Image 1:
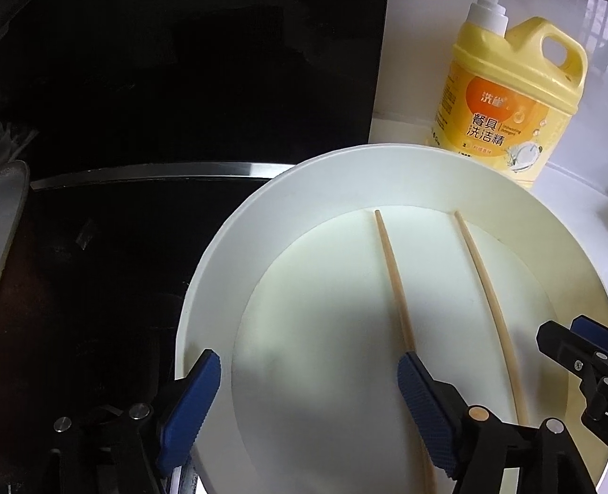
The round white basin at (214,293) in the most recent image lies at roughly 14.7cm from the camera.
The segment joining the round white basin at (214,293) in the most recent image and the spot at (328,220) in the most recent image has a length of 11.2cm.
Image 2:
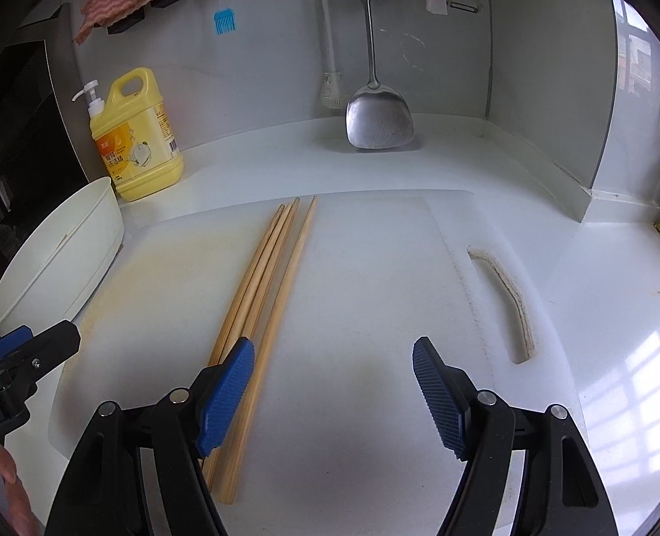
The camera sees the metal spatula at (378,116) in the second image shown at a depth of 32.2cm.
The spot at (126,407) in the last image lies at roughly 12.2cm from the camera.
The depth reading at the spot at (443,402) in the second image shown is 7.6cm.
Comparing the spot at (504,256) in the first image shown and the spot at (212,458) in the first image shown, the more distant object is the spot at (504,256) in the first image shown.
